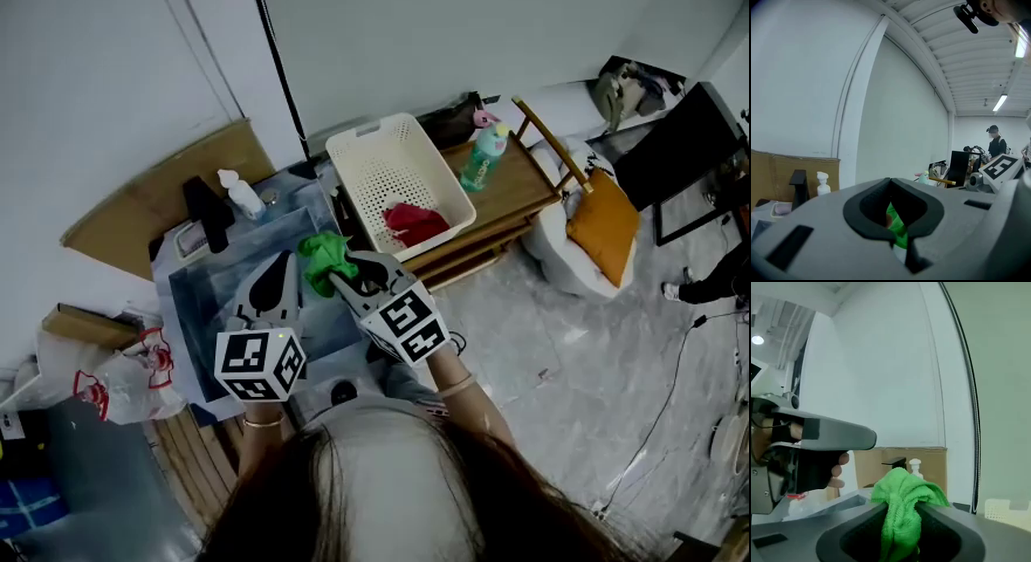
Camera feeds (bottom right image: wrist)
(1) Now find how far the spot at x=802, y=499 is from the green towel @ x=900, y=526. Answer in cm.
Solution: That's roughly 99.3 centimeters.
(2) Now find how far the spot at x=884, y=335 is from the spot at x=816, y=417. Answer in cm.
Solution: That's roughly 80.7 centimeters.
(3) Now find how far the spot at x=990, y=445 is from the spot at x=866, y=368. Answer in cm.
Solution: That's roughly 83.8 centimeters.
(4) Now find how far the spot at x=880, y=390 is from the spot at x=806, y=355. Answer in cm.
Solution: That's roughly 245.4 centimeters.
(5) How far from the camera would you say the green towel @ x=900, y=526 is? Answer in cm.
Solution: About 7.5 centimeters.
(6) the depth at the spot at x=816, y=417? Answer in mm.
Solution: The depth is 106 millimeters.
